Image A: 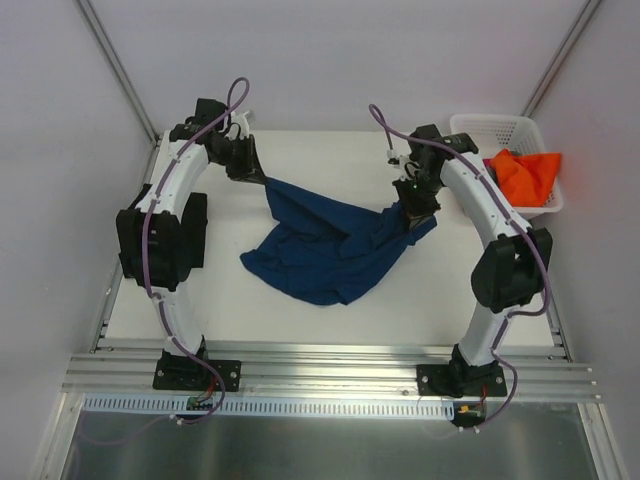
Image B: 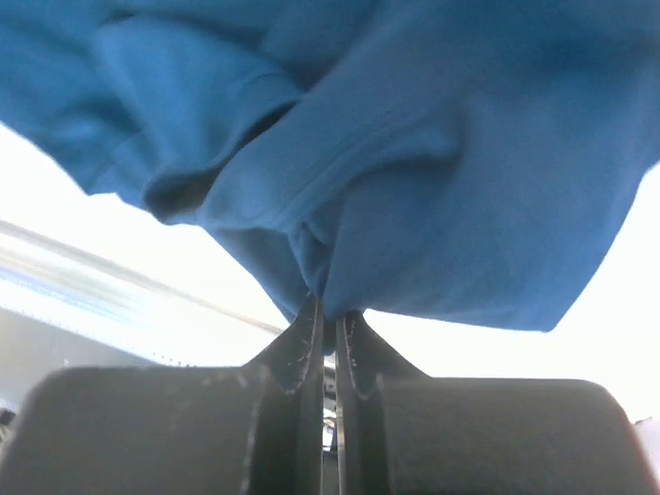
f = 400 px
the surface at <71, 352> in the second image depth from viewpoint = 21.6 inches
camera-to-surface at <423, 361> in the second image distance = 16.2 inches
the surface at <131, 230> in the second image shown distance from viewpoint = 14.7 inches
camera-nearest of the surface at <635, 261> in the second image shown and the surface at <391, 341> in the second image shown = the surface at <635, 261> in the second image shown
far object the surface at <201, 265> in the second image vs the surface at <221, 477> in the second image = the surface at <201, 265> in the second image
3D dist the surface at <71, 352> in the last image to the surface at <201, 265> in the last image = 12.3 inches
